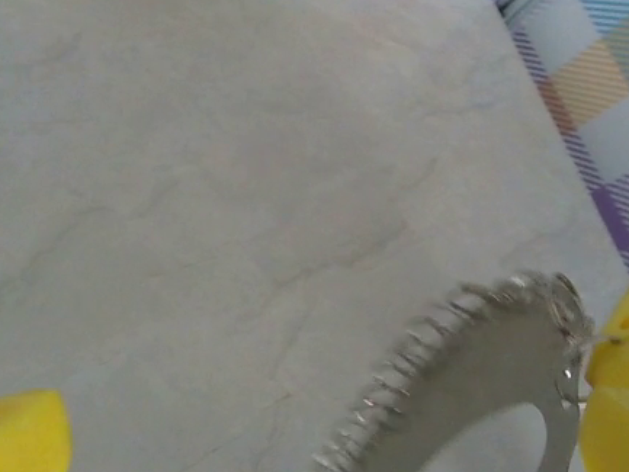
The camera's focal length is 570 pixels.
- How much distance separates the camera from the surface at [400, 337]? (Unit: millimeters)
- It's 473 mm away.
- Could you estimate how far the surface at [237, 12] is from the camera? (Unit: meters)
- Its depth is about 0.529 m.
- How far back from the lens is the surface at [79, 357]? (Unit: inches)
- 13.8 in.
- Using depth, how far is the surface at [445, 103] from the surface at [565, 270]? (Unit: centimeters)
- I get 22.4 cm.
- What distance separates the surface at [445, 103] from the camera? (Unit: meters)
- Around 0.629 m.
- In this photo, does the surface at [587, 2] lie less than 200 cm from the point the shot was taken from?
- Yes.
